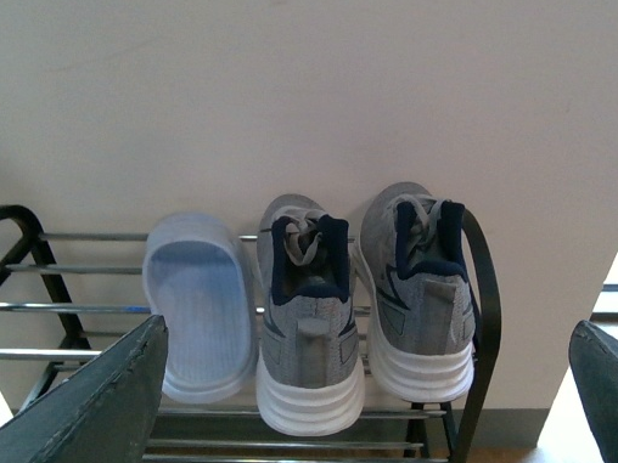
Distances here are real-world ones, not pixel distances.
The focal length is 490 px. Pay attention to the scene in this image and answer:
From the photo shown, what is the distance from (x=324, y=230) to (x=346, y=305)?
2.45 inches

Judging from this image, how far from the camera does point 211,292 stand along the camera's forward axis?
0.452 meters

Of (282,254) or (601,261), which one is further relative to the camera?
(601,261)

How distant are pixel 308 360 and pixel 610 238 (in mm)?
439

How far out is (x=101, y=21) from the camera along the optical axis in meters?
0.472

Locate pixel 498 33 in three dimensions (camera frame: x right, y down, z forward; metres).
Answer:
(0.184, -0.194, 0.460)

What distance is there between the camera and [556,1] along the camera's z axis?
1.448ft

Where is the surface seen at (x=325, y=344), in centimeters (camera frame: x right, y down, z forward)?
(1.2, 8.2, 35.3)

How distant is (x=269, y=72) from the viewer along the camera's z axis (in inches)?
19.34

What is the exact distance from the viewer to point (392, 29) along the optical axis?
46.3 centimetres

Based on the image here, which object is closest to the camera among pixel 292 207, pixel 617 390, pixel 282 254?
pixel 617 390

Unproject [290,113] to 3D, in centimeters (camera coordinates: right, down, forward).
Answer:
(-2.0, -12.5, 51.3)

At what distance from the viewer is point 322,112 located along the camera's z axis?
1.677 feet

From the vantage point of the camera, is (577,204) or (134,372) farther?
(577,204)

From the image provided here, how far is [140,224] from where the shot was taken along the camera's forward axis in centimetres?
59.2

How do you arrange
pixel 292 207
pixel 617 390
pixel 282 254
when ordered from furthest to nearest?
pixel 292 207 > pixel 282 254 > pixel 617 390

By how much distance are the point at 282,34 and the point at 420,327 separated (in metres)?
0.311

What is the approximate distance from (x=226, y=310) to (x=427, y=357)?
7.67 inches

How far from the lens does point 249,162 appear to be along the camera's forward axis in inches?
21.43

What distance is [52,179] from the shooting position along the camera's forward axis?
0.566m

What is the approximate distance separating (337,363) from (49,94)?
0.410m

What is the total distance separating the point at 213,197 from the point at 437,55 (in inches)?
11.43
